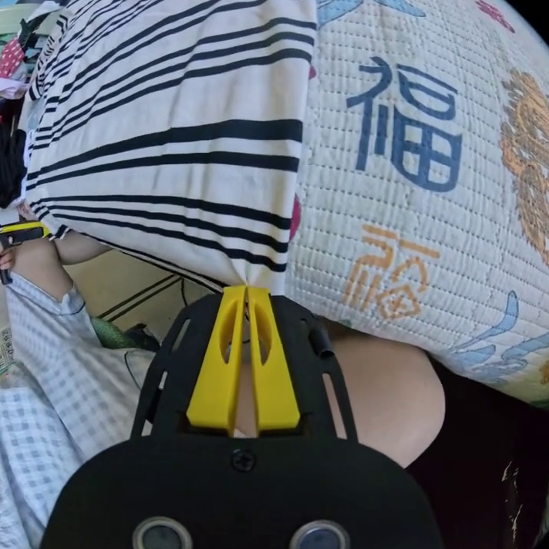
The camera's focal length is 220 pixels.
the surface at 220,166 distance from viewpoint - 15 centimeters
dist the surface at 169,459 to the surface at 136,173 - 24 centimeters
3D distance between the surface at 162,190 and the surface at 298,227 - 13 centimeters
